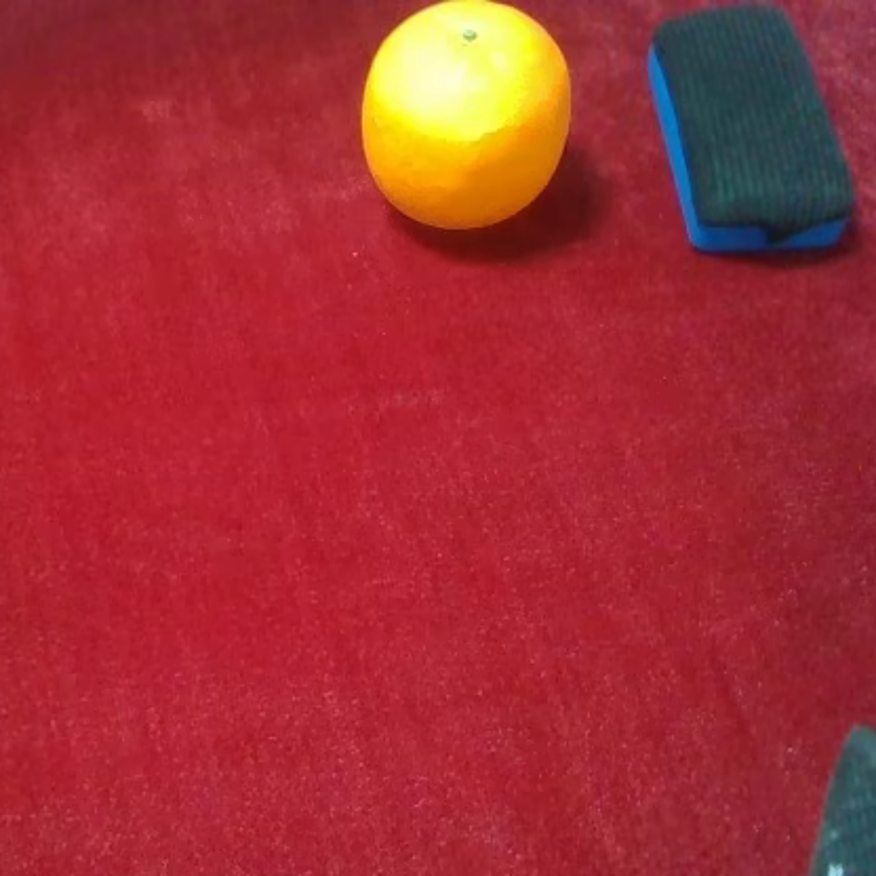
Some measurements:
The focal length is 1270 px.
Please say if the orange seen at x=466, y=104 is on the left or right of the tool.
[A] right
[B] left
A
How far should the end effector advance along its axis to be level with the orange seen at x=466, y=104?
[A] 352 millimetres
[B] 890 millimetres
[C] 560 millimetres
A
